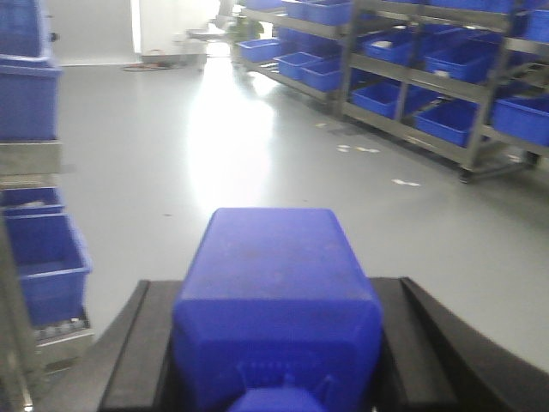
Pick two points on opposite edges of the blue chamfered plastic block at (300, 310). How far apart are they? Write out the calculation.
Physical span ~ 4.1 cm
Edges: (173, 310), (381, 310)
Span in the image = 381 - 173 = 208 px
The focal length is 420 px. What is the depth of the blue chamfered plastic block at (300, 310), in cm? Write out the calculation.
Depth = focal length * physical span / span in the image = 420 * 4.1 / 208 = 8.3 cm
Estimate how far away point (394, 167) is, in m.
2.733
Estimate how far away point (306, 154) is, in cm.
282.1
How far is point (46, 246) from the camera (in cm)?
107.2
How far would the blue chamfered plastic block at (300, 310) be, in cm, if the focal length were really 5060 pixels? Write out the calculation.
Depth = focal length * physical span / span in the image = 5060 * 4.1 / 208 = 99.7 cm
